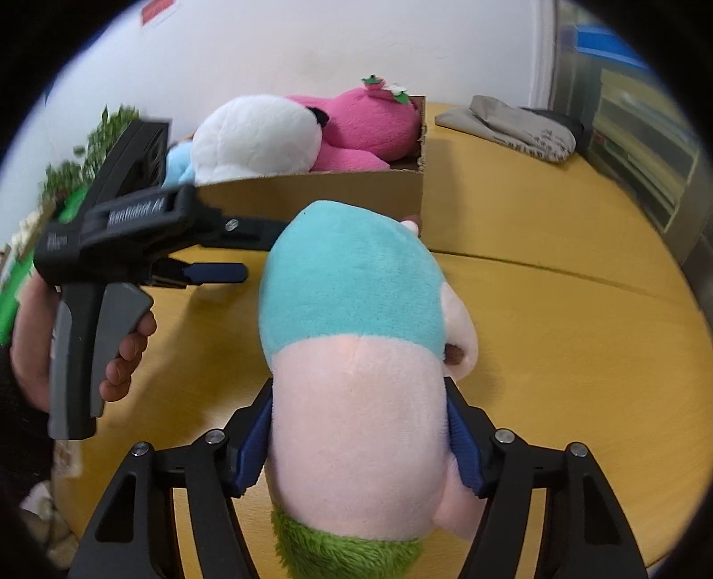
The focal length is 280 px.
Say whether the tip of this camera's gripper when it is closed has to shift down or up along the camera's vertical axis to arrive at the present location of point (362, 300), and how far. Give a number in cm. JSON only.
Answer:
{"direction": "up", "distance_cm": 3.9}

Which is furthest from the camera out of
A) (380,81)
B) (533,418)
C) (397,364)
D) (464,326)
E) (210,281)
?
(380,81)

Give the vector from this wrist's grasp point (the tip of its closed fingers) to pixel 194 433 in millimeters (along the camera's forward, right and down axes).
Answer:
(27, -119, 54)

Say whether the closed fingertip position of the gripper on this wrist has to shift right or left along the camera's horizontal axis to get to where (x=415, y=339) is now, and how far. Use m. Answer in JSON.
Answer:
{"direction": "right", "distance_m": 0.020}

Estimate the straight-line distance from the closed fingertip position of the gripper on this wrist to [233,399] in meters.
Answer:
0.104

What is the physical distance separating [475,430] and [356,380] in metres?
0.044

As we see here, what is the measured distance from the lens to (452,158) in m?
0.379

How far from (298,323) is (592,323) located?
249mm

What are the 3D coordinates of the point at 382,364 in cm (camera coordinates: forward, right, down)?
(9.1, 0.8, 1.9)

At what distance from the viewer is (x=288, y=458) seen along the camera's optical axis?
8.2cm

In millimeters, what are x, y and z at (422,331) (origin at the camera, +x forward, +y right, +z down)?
(103, 24, 9)

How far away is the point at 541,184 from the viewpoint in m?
0.331

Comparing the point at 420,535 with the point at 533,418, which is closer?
the point at 420,535

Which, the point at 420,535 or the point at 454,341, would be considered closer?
the point at 420,535

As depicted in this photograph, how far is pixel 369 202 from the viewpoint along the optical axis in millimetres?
207

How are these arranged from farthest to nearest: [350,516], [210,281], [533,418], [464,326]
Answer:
[210,281] > [533,418] > [464,326] > [350,516]

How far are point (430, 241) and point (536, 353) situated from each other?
5.63 inches

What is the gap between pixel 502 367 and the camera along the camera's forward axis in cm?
17.2

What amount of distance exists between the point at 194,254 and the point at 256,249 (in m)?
0.199

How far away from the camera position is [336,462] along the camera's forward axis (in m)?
0.076

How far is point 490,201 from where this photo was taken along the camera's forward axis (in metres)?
0.297

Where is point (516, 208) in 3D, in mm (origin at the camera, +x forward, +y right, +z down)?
(287, 199, -125)

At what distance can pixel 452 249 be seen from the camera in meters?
0.246

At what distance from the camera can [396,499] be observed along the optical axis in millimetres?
71

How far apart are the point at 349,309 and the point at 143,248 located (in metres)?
0.117

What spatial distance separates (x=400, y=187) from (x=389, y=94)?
176 millimetres
